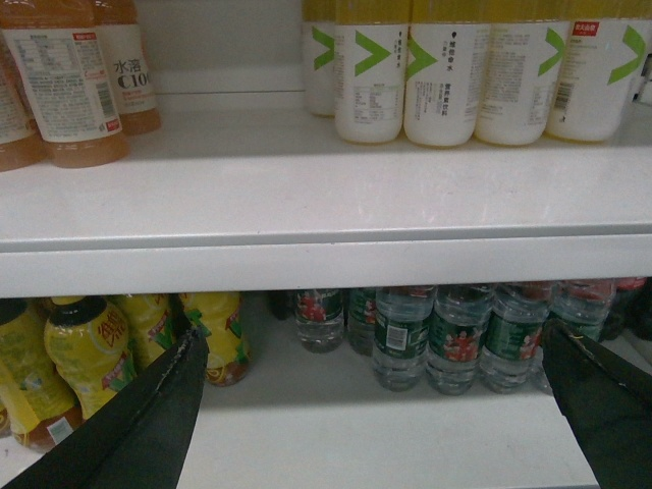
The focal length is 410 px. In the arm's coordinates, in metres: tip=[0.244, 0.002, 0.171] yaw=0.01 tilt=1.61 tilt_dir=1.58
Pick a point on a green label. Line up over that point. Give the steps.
Green label: pixel (401, 340)
Going straight down, the gripper lands at: (364, 466)
Offset right in the image ~ 0.066 m
Offset up in the image ~ 0.274 m
Image right, in the arm's axes = (cos(yaw), sin(yaw)) = (cos(0.01), sin(0.01)) = (1.000, 0.010)
Image up, in the arm's axes = (-sin(yaw), cos(yaw)) = (-0.010, 1.000)
Move = offset right * image right + offset up * image up = 0.066 * (1.000, 0.010) + 0.274 * (-0.010, 1.000) = (0.063, 0.275) m
Goal = tip + move = (0.244, 0.002) + (0.063, 0.275) = (0.307, 0.277) m
Distance to move = sqrt(0.063**2 + 0.275**2) = 0.282 m
Already lined up (within 0.02 m)? 0.282 >= 0.02, so no
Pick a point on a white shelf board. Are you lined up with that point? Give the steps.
White shelf board: pixel (227, 199)
Going straight down, the gripper lands at: (364, 466)
Offset right in the image ~ -0.083 m
Offset up in the image ~ 0.195 m
Image right, in the arm's axes = (cos(yaw), sin(yaw)) = (cos(0.01), sin(0.01)) = (1.000, 0.010)
Image up, in the arm's axes = (-sin(yaw), cos(yaw)) = (-0.010, 1.000)
Move = offset right * image right + offset up * image up = -0.083 * (1.000, 0.010) + 0.195 * (-0.010, 1.000) = (-0.085, 0.194) m
Goal = tip + move = (0.244, 0.002) + (-0.085, 0.194) = (0.159, 0.196) m
Distance to move = sqrt((-0.085)**2 + 0.194**2) = 0.212 m
Lined up (within 0.02 m)? 0.212 >= 0.02, so no
